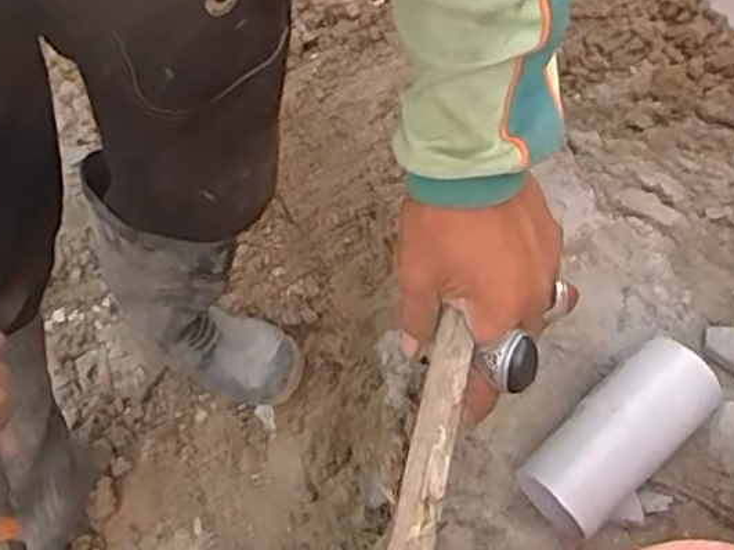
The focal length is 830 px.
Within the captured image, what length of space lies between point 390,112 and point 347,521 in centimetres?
51.0

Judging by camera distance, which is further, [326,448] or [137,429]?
[137,429]

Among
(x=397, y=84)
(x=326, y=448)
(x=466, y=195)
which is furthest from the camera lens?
(x=397, y=84)

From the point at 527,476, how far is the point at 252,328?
479 mm

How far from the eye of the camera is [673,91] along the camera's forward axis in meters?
1.156

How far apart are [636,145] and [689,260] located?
0.567 ft

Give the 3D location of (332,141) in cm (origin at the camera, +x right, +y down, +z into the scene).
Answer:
(-4.5, -17.5, 108.6)

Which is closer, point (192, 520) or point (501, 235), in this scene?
point (501, 235)

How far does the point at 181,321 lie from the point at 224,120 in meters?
0.430

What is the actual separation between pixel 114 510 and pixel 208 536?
123mm

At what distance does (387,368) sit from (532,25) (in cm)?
55.4

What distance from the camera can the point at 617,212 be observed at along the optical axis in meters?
0.915

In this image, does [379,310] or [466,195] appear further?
[379,310]

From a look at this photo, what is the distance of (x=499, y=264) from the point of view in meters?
0.434

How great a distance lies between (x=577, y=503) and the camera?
0.725 m

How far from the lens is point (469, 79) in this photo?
0.399 m

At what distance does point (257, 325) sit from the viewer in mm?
1106

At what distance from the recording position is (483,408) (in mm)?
481

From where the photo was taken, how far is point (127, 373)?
1.107 meters

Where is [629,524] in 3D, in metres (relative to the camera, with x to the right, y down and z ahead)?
(0.255, 0.243, 0.793)

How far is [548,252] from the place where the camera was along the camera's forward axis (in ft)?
1.498

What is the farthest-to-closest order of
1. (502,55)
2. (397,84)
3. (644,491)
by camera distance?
1. (397,84)
2. (644,491)
3. (502,55)

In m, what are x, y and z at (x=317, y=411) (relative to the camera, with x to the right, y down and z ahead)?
(-0.060, 0.166, 1.008)
